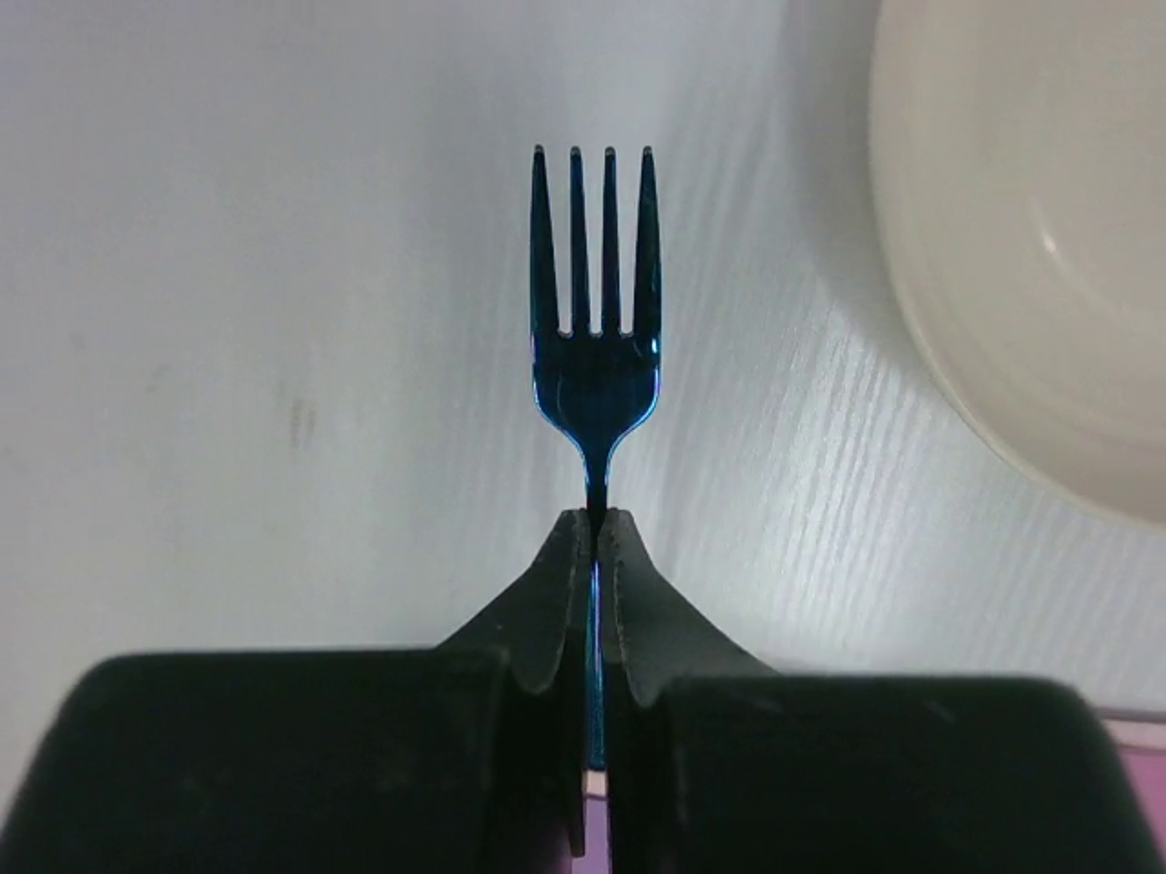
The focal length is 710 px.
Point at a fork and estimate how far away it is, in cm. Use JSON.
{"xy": [596, 381], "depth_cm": 13.4}
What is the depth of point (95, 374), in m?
0.175
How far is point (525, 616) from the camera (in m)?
0.090
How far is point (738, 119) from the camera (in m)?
0.151
